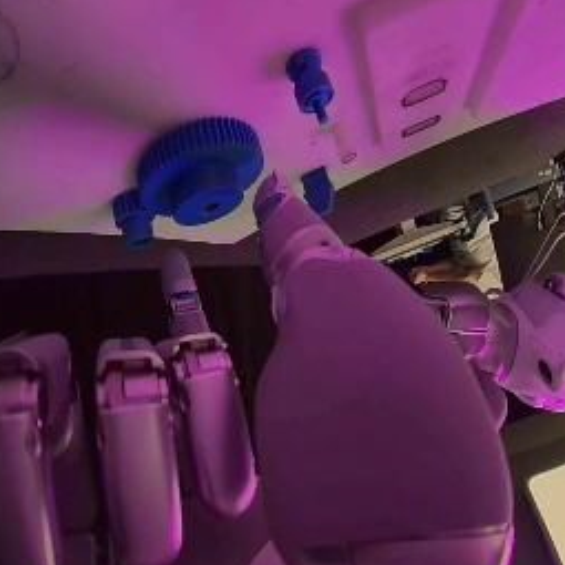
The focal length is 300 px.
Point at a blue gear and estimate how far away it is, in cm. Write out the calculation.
Pixel: (198, 176)
Endpoints: (142, 200), (258, 142)
Apparent size = √((258 − 142)² + (200 − 142)²) = 130 px
Real size ≈ 5.8 cm
Distance from the camera = focal length × real size / apparent size = 300 × 5.8 / 130 = 13.4 cm
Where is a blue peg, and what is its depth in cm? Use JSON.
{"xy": [313, 78], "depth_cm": 9.2}
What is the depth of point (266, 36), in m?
0.081
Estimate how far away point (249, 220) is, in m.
0.260
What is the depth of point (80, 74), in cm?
6.7
